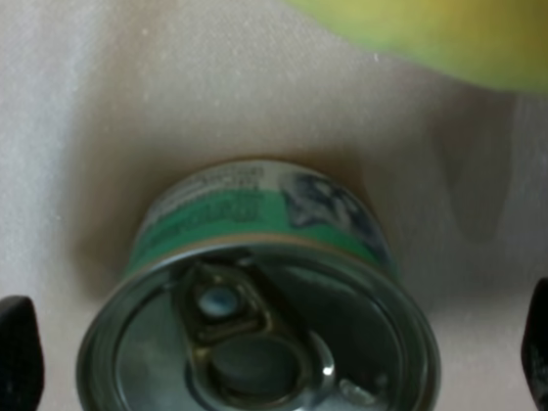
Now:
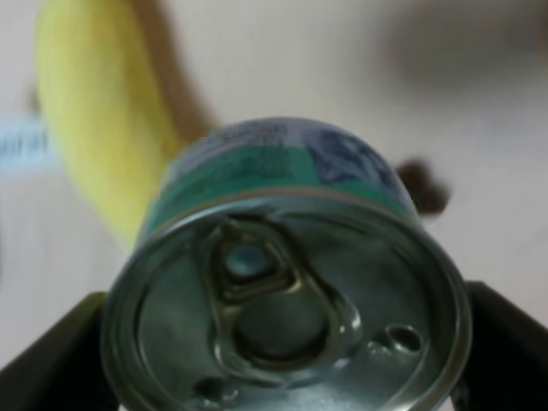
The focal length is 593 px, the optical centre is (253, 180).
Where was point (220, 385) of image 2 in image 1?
moved
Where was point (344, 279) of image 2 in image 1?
moved
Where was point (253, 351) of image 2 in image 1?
moved
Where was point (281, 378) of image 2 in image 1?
moved
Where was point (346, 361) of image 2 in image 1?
moved
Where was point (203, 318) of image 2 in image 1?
moved
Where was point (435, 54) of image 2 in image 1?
out of view
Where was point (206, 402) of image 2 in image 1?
out of view
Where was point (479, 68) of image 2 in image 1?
out of view
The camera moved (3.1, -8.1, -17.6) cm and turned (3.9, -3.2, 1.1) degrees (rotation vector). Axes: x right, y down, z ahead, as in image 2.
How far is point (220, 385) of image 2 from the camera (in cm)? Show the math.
Match in image 1: it moved, so can't triangulate
Depth by eye ≈ 9.8 cm
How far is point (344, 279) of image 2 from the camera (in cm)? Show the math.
Match in image 1: it moved, so can't triangulate
Depth by eye ≈ 9.3 cm
